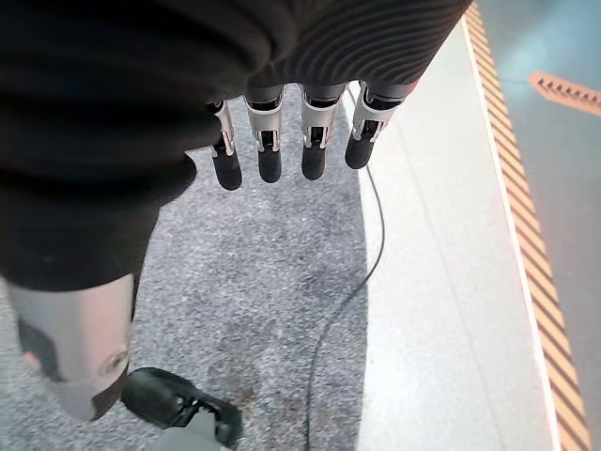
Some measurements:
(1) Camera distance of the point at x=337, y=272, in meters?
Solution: The depth is 0.645 meters.
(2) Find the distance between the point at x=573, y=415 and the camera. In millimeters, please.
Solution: Estimated at 641 millimeters.
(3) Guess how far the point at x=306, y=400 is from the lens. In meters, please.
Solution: The point at x=306, y=400 sits about 0.527 meters away.
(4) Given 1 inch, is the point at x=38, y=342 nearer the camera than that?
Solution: no
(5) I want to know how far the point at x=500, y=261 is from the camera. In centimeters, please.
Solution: 77.4 centimeters.
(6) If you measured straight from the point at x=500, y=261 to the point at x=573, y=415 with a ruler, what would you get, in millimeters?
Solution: Roughly 363 millimeters in a straight line.
